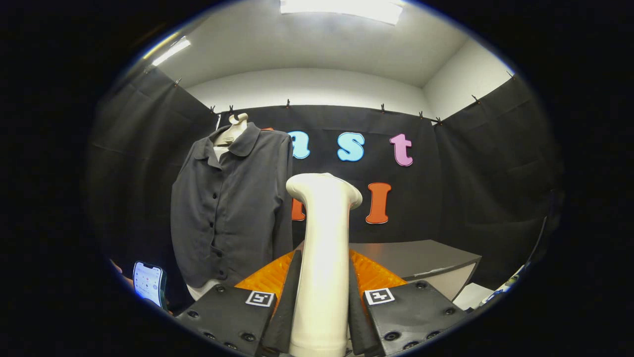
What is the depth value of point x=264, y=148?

about 469 mm

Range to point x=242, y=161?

about 450 mm

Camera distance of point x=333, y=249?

about 102 mm

